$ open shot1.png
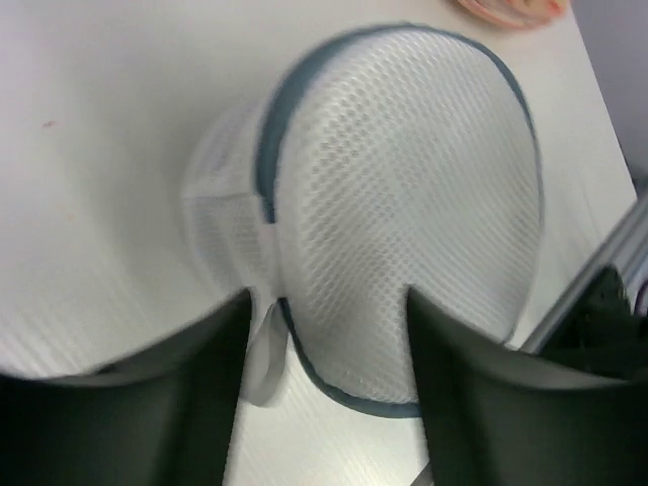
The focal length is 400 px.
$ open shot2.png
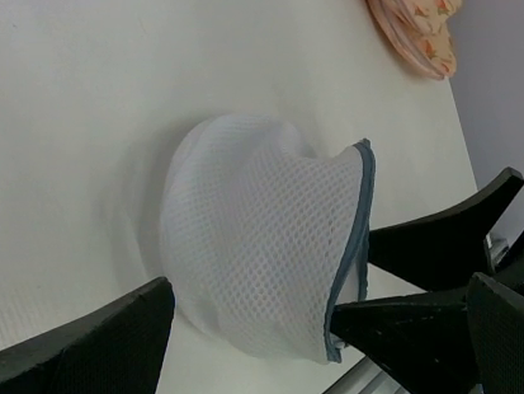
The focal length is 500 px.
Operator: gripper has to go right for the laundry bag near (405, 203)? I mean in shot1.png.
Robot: Yes
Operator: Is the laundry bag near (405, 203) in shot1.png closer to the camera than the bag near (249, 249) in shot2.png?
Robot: Yes
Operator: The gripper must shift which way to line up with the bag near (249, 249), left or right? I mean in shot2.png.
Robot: Left
